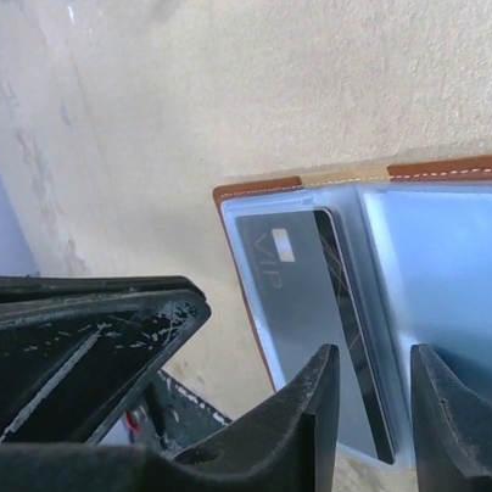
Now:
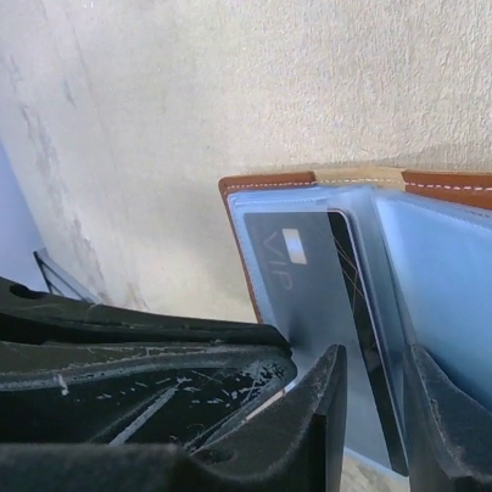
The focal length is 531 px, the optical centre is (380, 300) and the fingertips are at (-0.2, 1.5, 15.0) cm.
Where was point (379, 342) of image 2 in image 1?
[364, 329]
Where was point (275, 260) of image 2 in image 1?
[265, 260]
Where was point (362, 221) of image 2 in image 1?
[347, 216]
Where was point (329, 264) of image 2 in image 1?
[315, 261]
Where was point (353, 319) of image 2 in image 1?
[338, 312]
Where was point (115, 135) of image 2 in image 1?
[111, 154]
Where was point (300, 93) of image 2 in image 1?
[287, 104]
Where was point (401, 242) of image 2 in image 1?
[390, 231]
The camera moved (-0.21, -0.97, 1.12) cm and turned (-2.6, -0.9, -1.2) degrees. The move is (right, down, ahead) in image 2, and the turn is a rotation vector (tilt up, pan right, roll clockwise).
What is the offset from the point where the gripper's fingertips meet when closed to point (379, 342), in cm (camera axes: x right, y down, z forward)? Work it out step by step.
Match in image 1: (364, 329)
Lens distortion: small
Without the rotation = (364, 329) rotated by (2.6, 0.9, 1.2) degrees = (372, 305)
Disparity in y = 305 - 342 = -37 px
Pixels from centre = 305 - 300 = 5 px
Depth = (focal length * move down - pixels from centre * move ahead) / disparity = (531 * (-0.97) - 5 * 1.12) / (-37) = (-515.07 - 5.6) / (-37) = -520.67 / (-37) = 14.1 cm
Right of the camera = (x - centre x) * depth / focal length = (379 - 380) * 14.1 / 531 = 0.0 cm
Down from the camera = (y - centre y) * depth / focal length = (342 - 300) * 14.1 / 531 = 1.1 cm
Offset = (right, down, depth) - fingertips = (0.0, 1.1, 14.1) - (-0.2, 1.5, 15.0) = (0.2, -0.4, -0.9) cm
Would the fingertips close on that exact spot? yes
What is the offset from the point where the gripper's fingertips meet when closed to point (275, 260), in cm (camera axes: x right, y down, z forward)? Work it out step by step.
Match in image 1: (265, 260)
Lens distortion: small
Without the rotation = (265, 260) rotated by (2.6, 0.9, 1.2) degrees = (274, 234)
Disparity in y = 234 - 260 = -26 px
Pixels from centre = 234 - 300 = -66 px
Depth = (focal length * move down - pixels from centre * move ahead) / disparity = (531 * (-0.97) - (-66) * 1.12) / (-26) = (-515.07 - (-73.92)) / (-26) = -441.15 / (-26) = 17.0 cm
Right of the camera = (x - centre x) * depth / focal length = (275 - 380) * 17.0 / 531 = -3.4 cm
Down from the camera = (y - centre y) * depth / focal length = (260 - 300) * 17.0 / 531 = -1.3 cm
Offset = (right, down, depth) - fingertips = (-3.4, -1.3, 17.0) - (-0.2, 1.5, 15.0) = (-3.2, -2.8, 2.0) cm
Would the fingertips close on that exact spot? no
